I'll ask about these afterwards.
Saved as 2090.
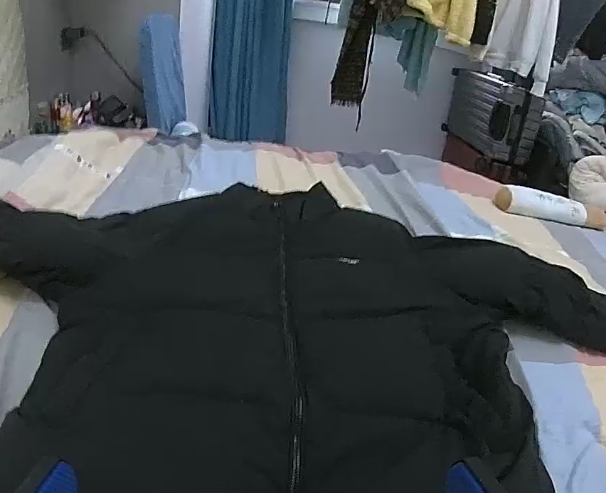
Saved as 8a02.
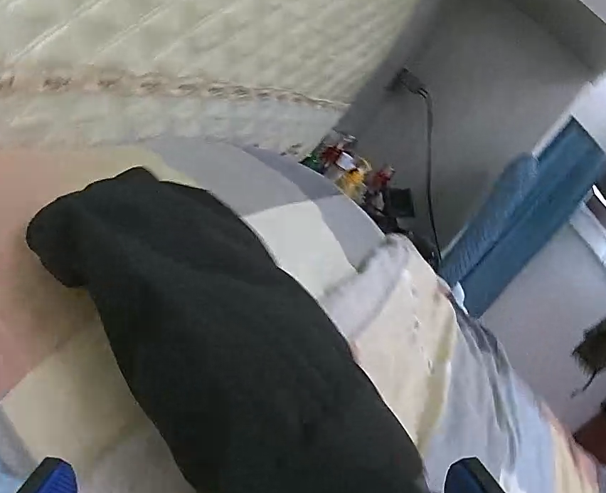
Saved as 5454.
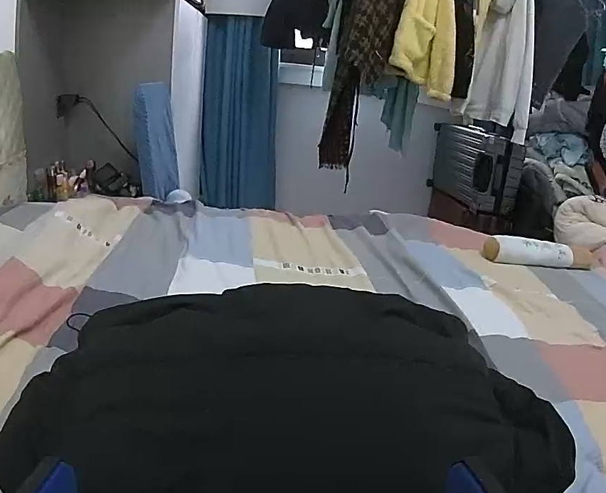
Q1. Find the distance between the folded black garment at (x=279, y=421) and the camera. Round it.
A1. 31 cm

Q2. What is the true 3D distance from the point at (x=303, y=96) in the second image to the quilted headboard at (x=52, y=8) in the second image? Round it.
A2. 48 cm

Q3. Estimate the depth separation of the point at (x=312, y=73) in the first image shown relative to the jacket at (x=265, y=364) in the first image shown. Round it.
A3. 192 cm

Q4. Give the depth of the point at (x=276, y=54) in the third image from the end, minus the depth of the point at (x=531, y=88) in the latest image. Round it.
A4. 69 cm

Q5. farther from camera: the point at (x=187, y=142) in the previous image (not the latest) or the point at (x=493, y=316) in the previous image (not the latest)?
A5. The point at (x=493, y=316) in the previous image (not the latest)

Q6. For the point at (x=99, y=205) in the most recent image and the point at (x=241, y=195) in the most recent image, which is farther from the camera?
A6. The point at (x=241, y=195) in the most recent image

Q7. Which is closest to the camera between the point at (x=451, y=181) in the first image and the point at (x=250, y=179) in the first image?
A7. The point at (x=250, y=179) in the first image

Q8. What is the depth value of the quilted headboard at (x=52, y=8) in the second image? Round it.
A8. 24 cm

